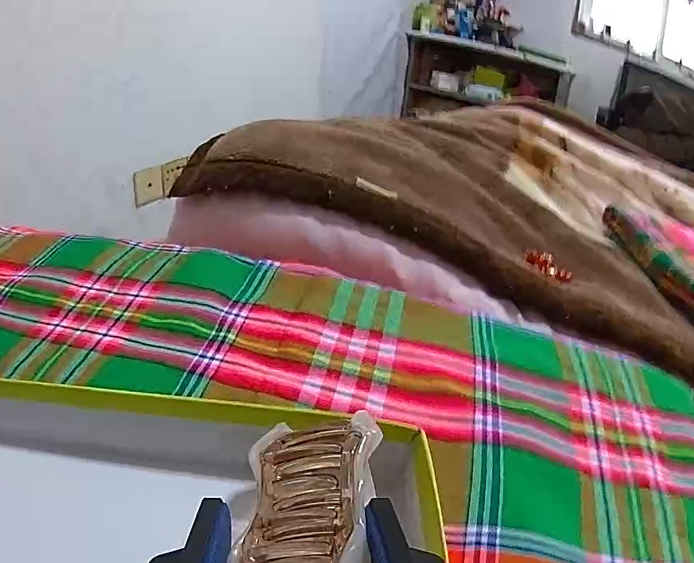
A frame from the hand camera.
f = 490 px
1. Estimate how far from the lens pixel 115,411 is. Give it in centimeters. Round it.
Roughly 17 cm from the viewpoint.
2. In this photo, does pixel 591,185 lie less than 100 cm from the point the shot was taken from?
Yes
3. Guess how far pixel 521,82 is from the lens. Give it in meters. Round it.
I'd estimate 2.04 m.
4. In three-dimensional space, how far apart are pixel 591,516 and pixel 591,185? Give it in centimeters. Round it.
I get 69 cm.
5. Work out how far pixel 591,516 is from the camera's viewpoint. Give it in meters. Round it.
I'd estimate 0.18 m.
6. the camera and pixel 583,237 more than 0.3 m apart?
Yes
